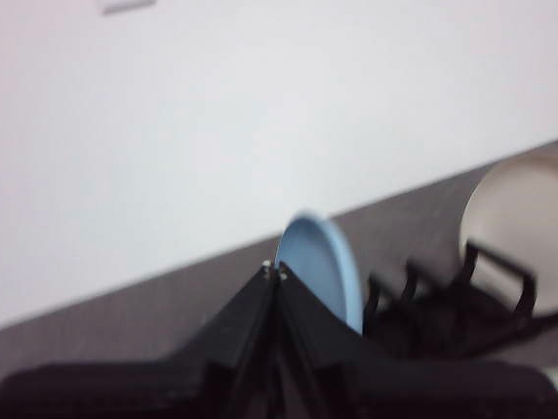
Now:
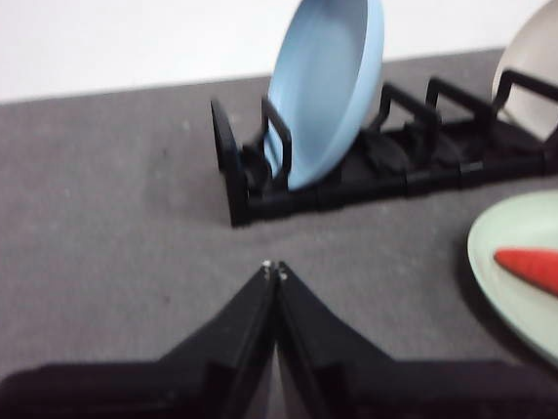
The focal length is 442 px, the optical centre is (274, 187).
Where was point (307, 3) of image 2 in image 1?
[291, 233]
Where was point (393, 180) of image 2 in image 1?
hidden
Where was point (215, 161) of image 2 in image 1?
hidden
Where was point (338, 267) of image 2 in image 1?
out of view
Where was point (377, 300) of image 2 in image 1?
out of view
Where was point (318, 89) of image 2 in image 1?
hidden
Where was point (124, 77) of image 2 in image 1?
[138, 270]
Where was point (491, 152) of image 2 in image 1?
[471, 322]
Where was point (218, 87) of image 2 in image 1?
[223, 265]
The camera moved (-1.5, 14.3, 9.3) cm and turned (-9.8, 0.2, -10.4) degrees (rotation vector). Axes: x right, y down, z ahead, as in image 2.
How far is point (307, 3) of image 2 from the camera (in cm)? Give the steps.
Same point in image 1: (291, 233)
Lens distortion: small
With the camera's turn undone = (291, 233) rotated by (9.8, -0.2, 10.4) degrees = (288, 160)
Disparity in y = 160 − 3 = 157 px
Pixels from centre = 160 − 187 = -27 px
Depth = (focal length × move down − pixels from centre × move ahead) / disparity = (442 × 14.3 − (-27) × 9.3) / 157 = (6320.6 − (-251.1)) / 157 = 6571.7 / 157 = 41.9 cm
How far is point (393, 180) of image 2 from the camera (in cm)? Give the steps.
Same point in image 1: hidden, so can't triangulate
Estimated depth ≈ 39.5 cm
